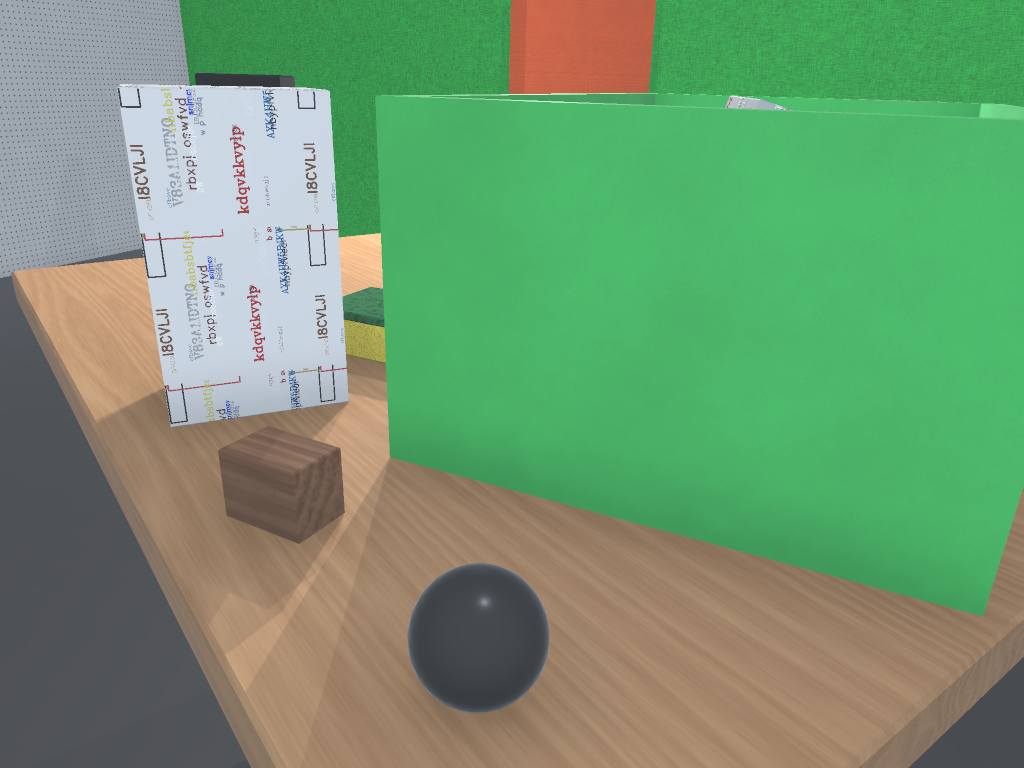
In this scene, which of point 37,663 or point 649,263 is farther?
point 37,663

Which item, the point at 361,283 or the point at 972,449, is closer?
the point at 972,449

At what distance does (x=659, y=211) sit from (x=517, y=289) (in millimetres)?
69

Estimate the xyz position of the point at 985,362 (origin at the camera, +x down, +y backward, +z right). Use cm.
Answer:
(-0.7, -24.9, 15.6)

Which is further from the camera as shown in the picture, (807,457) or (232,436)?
(232,436)

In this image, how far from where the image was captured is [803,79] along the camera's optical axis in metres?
2.60

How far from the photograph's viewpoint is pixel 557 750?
0.22 metres

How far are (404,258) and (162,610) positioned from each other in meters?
1.10

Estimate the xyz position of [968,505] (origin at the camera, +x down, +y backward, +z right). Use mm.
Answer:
(43, -266, 160)

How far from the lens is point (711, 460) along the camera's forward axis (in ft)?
1.00

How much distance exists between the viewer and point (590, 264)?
0.984 ft

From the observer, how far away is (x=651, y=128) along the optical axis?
0.894ft

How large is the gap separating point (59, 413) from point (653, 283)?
78.97 inches

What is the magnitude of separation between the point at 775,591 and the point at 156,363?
15.84 inches

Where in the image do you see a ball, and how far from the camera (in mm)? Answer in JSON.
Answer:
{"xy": [478, 638], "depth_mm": 209}

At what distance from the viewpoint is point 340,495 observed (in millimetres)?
325

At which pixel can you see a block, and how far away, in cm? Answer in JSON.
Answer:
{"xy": [282, 483], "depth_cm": 30.0}

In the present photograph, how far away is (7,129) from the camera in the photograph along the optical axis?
3.02 metres

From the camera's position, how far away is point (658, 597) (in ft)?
0.93
